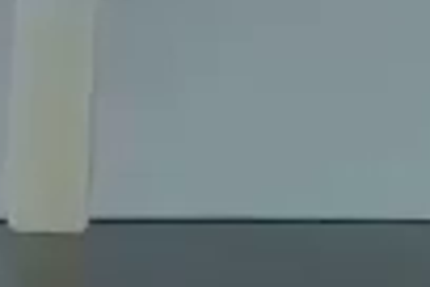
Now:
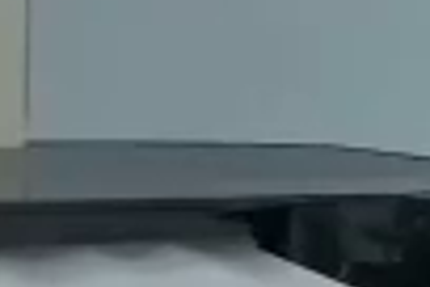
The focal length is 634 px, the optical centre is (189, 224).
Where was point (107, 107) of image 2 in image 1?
[159, 167]
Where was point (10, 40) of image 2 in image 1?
[72, 85]
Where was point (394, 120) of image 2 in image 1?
out of view
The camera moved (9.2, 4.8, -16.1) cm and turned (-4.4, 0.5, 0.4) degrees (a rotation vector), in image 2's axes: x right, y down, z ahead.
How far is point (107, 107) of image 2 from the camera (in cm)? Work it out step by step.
Match in image 1: (159, 167)
Lens distortion: small
Corrected for the turn = (159, 167) rotated by (4.4, -0.5, -0.4) degrees = (153, 118)
Parallax in x = 153 - 107 = 46 px
Pixels from centre = 153 - 189 = -36 px
Depth = (focal length * move right - pixels from centre * move ahead) / parallax = (634 * 9.2 - (-36) * (-16.1)) / 46 = (5832.8 - 579.6) / 46 = 5253.2 / 46 = 114.2 cm
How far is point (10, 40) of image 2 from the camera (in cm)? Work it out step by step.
Match in image 1: (72, 85)
Lens distortion: too large to triangulate
Estimated depth ~ 65.8 cm
